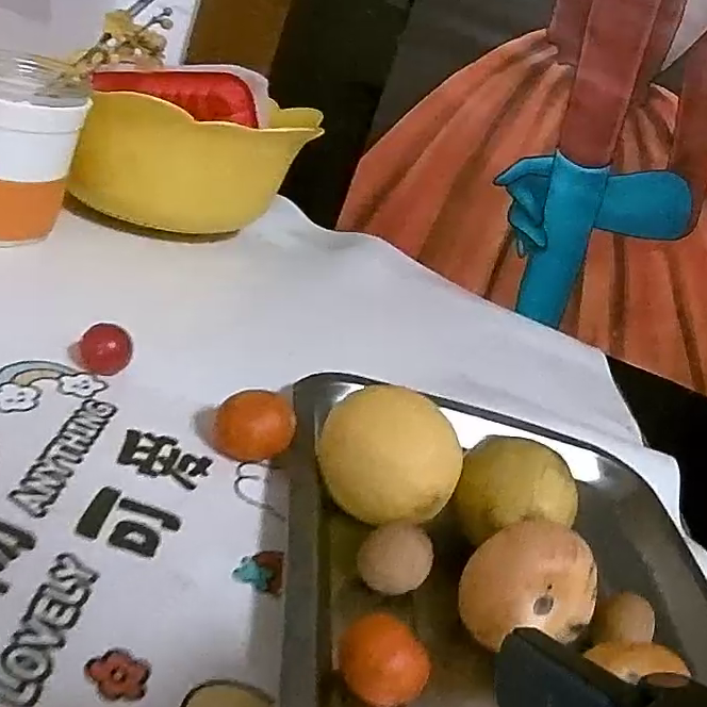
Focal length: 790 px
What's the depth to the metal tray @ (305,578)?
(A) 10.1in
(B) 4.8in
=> A
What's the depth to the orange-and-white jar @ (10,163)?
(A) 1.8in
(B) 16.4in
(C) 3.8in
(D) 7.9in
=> B
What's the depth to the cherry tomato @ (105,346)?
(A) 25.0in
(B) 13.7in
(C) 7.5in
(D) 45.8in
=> B
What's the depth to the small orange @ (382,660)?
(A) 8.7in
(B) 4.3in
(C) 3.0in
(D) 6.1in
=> A
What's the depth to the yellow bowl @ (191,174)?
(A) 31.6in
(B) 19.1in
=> B
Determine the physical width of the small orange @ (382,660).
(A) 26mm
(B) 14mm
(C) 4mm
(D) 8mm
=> A
